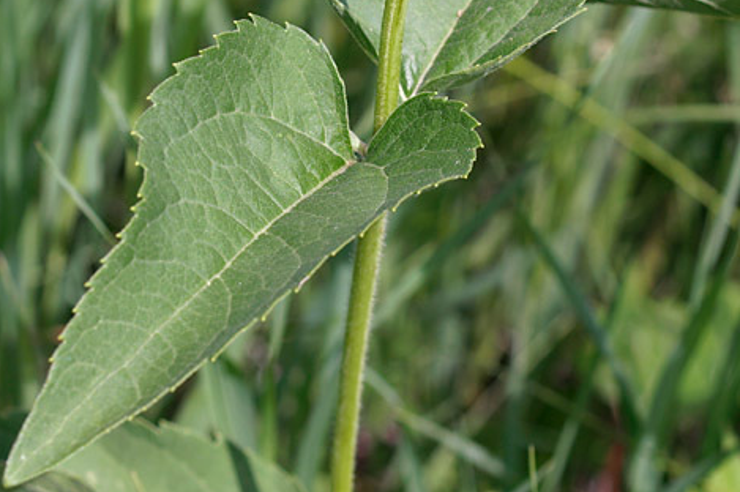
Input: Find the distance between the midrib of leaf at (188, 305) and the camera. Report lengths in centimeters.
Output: I'd estimate 25.2 cm.
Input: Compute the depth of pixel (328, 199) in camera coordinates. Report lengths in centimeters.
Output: It's about 26.8 cm away.
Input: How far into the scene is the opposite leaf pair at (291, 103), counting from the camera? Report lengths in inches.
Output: Maybe 11.0 in.
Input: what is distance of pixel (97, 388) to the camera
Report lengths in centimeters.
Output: Maybe 24.4 cm.
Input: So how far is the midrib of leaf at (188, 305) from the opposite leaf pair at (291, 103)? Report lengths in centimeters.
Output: Roughly 4.6 cm in a straight line.
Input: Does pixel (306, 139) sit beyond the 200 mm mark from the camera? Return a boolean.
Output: true
